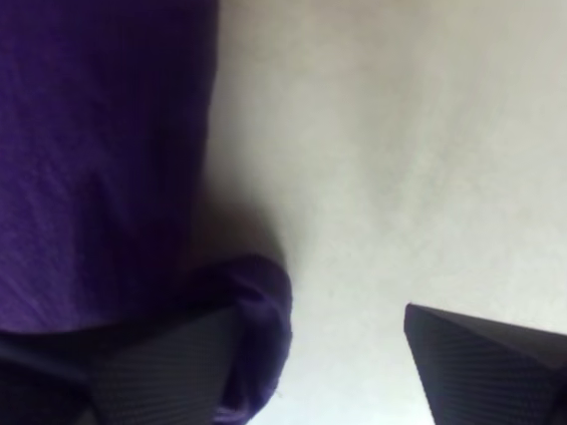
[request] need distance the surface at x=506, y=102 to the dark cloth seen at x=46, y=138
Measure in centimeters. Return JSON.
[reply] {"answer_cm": 18.5}
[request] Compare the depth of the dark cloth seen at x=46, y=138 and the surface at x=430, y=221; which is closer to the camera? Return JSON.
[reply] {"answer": "dark cloth seen at x=46, y=138"}
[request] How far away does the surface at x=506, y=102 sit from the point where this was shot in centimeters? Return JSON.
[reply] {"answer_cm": 12.9}
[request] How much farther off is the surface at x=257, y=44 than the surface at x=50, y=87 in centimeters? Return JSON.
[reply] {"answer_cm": 2.3}
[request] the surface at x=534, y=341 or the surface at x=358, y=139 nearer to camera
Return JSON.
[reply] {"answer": "surface at x=534, y=341"}
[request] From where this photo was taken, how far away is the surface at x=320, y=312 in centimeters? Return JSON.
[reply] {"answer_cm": 13.6}
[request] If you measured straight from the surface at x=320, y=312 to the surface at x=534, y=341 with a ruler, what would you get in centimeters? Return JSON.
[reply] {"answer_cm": 9.3}
